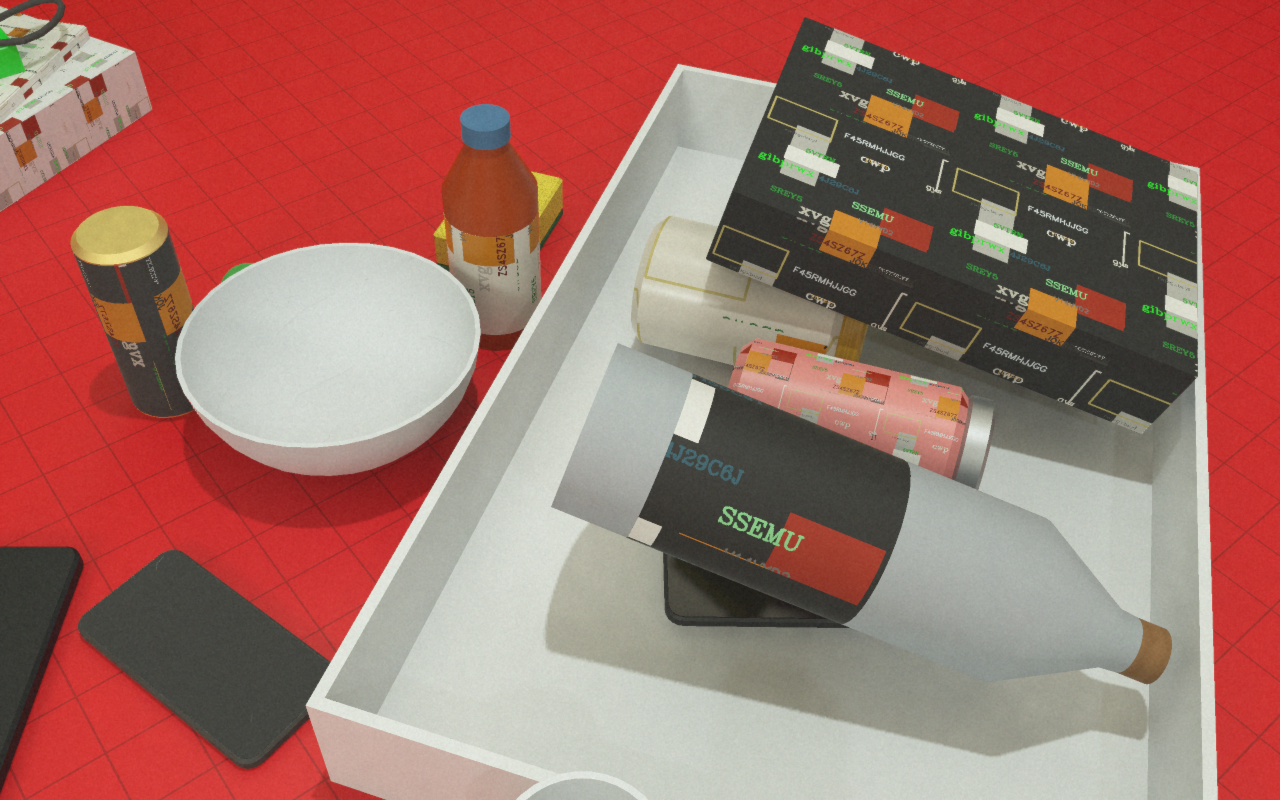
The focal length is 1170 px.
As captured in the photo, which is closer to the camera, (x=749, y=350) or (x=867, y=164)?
(x=749, y=350)

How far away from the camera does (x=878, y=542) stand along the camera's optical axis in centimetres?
54.3

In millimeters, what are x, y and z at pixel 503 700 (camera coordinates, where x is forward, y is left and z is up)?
(617, 72, -159)

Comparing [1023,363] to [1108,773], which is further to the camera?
[1023,363]

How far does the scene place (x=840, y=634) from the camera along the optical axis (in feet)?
2.14

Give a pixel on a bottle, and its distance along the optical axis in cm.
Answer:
(493, 226), 72.8 cm

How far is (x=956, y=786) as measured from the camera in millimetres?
593

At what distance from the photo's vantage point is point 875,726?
61.5cm

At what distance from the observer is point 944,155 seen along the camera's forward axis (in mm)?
735

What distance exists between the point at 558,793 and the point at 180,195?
0.63 m

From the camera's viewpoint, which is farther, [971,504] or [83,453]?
[83,453]

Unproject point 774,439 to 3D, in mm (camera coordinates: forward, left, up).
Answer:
(552, -63, -19)

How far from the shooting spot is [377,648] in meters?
0.59

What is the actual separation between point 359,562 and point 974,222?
416 mm

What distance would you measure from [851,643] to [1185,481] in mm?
214

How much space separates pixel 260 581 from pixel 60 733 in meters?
0.12

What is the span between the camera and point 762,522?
542mm

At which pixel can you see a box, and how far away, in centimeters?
(971, 227), 69.8 centimeters

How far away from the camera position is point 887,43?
1.12 m
